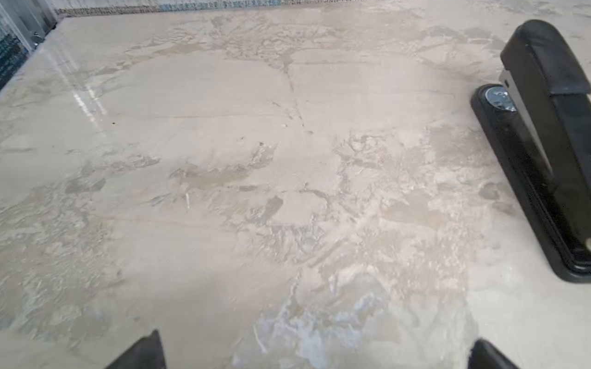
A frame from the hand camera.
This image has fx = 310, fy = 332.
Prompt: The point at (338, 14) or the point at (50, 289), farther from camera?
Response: The point at (338, 14).

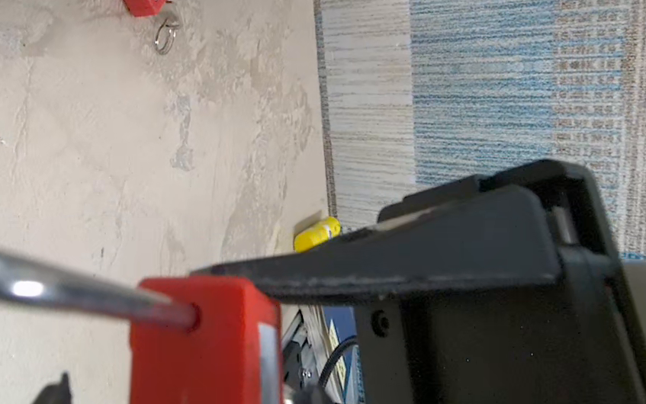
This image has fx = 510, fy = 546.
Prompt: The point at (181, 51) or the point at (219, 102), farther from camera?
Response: The point at (219, 102).

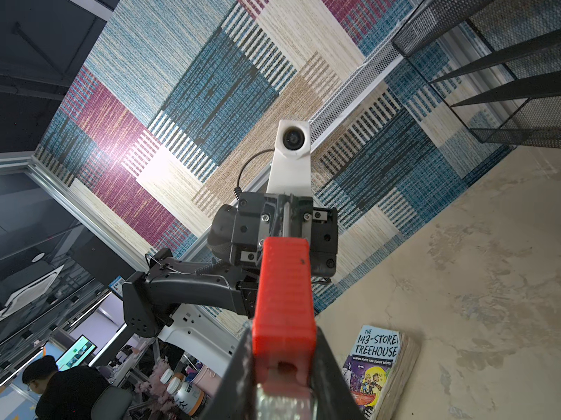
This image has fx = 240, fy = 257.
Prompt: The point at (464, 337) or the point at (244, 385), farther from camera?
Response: The point at (464, 337).

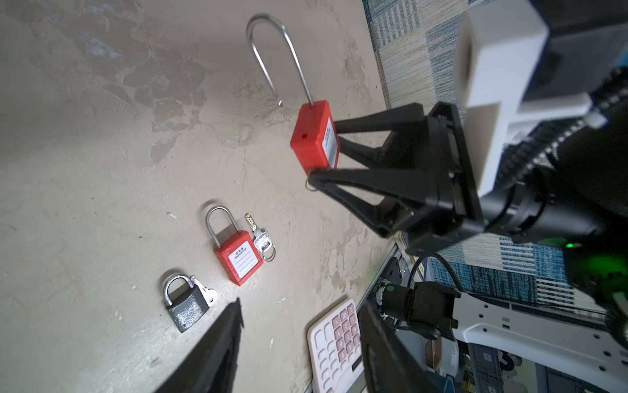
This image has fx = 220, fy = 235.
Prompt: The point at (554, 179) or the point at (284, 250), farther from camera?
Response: The point at (284, 250).

